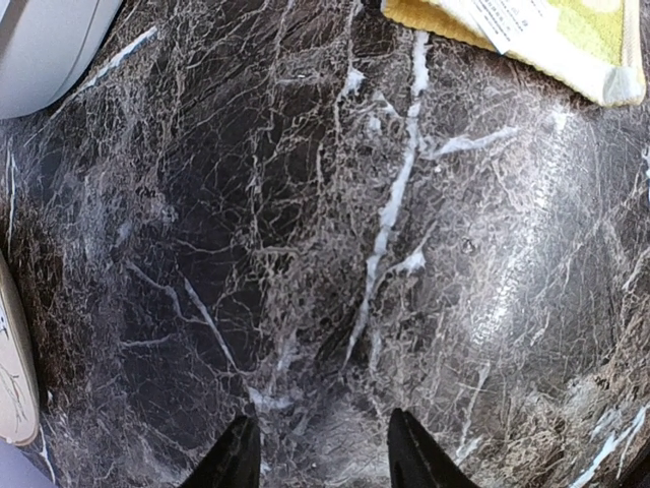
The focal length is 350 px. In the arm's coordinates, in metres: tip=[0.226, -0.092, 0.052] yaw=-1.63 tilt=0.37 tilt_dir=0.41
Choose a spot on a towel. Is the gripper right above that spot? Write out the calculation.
Towel: pixel (583, 43)
Going straight down, the gripper lands at: (342, 370)
Offset right in the picture ≈ 0.101 m
Offset up in the picture ≈ 0.131 m
Picture right, in the arm's axes = (cos(yaw), sin(yaw)) = (cos(-1.63), sin(-1.63)) = (-0.059, -0.998)
Picture up, in the arm's axes = (-sin(yaw), cos(yaw)) = (0.998, -0.059)
Move = offset right × picture right + offset up × picture up = 0.101 × (-0.059, -0.998) + 0.131 × (0.998, -0.059) = (0.125, -0.109) m
Goal = tip + move = (0.226, -0.092) + (0.125, -0.109) = (0.351, -0.201) m
Distance to move = √(0.125² + (-0.109)²) = 0.166 m
Lined up (within 0.02 m)? 0.166 ≥ 0.02, so no
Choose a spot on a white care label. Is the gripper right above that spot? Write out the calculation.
White care label: pixel (504, 20)
Going straight down, the gripper lands at: (342, 370)
Offset right in the picture ≈ 0.062 m
Offset up in the picture ≈ 0.130 m
Picture right, in the arm's axes = (cos(yaw), sin(yaw)) = (cos(-1.63), sin(-1.63)) = (-0.059, -0.998)
Picture up, in the arm's axes = (-sin(yaw), cos(yaw)) = (0.998, -0.059)
Move = offset right × picture right + offset up × picture up = 0.062 × (-0.059, -0.998) + 0.130 × (0.998, -0.059) = (0.126, -0.070) m
Goal = tip + move = (0.226, -0.092) + (0.126, -0.070) = (0.352, -0.162) m
Distance to move = √(0.126² + (-0.070)²) = 0.144 m
Lined up (within 0.02 m)? 0.144 ≥ 0.02, so no
